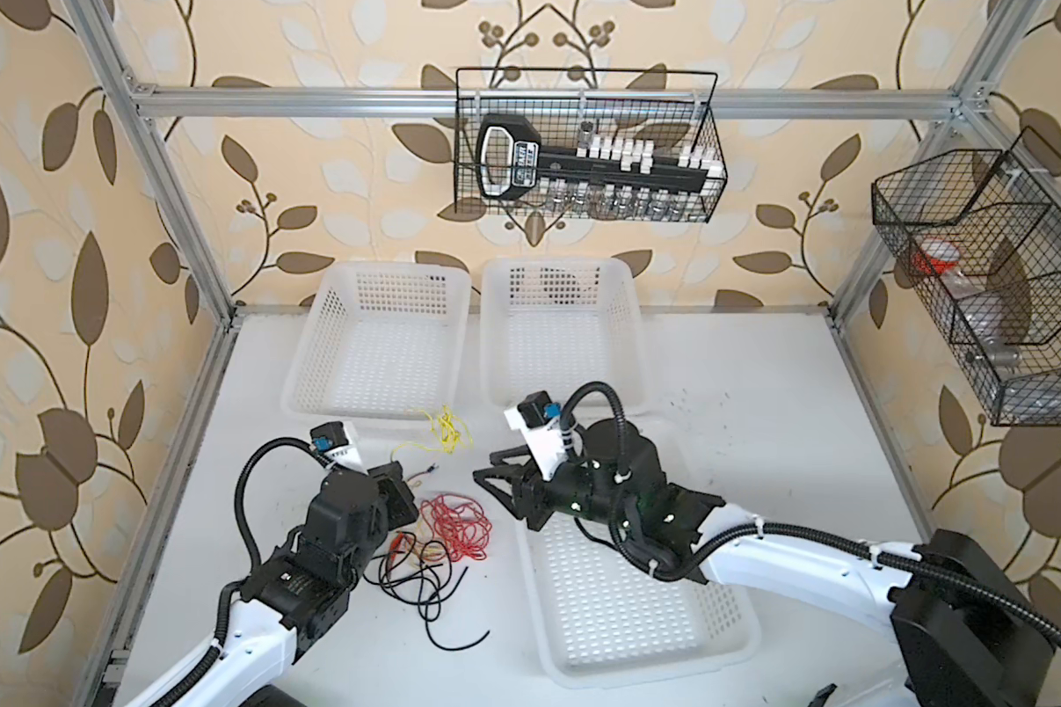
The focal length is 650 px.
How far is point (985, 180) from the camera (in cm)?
85.0
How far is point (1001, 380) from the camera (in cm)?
63.9
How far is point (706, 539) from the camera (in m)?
0.586
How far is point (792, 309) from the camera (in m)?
1.237
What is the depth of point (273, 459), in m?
0.740
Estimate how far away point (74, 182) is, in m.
0.843
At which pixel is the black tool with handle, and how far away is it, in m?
(512, 163), 0.857 m
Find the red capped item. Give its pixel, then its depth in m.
(933, 257), 0.817 m
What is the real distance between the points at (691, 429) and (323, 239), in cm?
70.6
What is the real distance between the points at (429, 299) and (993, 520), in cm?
91.9
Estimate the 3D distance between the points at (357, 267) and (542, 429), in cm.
62.0
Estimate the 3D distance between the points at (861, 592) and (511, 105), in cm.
74.2
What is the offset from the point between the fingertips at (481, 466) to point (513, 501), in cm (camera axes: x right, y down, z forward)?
3.7, 3.0, -6.8
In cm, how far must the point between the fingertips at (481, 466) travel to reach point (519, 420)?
11.5
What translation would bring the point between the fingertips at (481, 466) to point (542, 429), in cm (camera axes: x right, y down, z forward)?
6.7, -5.3, -9.6
